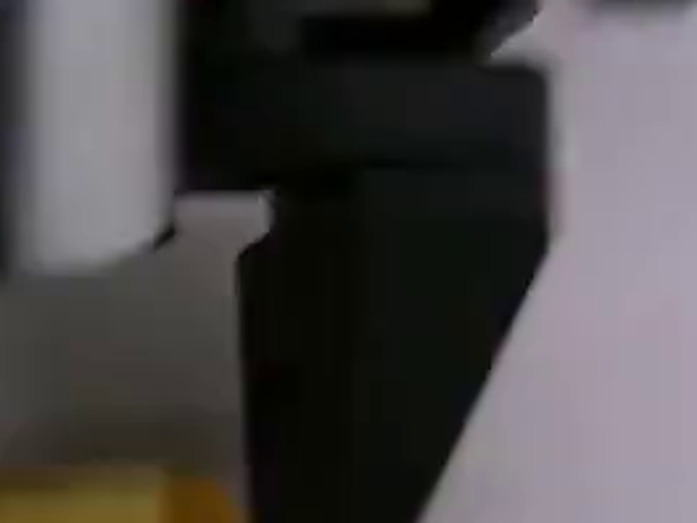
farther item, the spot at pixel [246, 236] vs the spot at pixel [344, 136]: The spot at pixel [246, 236].
